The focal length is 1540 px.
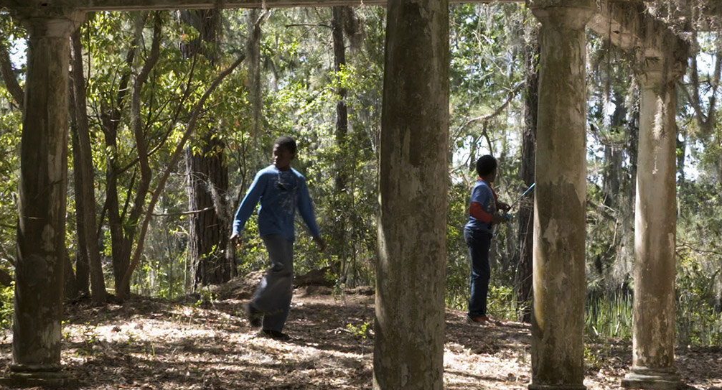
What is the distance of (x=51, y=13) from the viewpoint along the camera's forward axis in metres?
9.98

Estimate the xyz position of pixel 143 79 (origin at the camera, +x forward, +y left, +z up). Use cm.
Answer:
(1333, 188, 100)

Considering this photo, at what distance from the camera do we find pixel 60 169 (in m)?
10.2

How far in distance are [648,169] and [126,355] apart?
4090 mm

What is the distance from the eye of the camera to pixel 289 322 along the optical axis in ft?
45.1

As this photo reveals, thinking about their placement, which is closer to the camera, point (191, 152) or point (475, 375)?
point (475, 375)

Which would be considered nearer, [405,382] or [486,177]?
[405,382]

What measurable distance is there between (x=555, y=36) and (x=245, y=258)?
30.9ft

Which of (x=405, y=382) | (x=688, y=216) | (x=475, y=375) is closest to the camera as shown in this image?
(x=405, y=382)

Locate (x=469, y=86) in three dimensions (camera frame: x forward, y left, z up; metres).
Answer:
(24.25, -1.71, 1.72)

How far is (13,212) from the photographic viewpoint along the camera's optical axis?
14.2 metres

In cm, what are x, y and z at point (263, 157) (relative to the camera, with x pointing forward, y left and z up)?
(2316, 146, 57)

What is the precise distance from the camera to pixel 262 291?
12.3 m

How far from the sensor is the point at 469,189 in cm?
2465

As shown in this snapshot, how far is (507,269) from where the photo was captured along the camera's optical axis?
2383 cm

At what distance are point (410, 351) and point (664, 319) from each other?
472 centimetres

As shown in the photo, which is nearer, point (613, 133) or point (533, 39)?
point (533, 39)

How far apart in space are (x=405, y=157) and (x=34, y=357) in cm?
385

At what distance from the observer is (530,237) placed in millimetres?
20187

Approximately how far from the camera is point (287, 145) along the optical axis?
11827 millimetres

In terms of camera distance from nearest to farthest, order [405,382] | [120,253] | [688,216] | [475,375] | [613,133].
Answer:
[405,382] < [475,375] < [120,253] < [613,133] < [688,216]

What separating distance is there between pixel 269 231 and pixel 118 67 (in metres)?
2.81

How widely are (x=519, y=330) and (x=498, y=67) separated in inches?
333
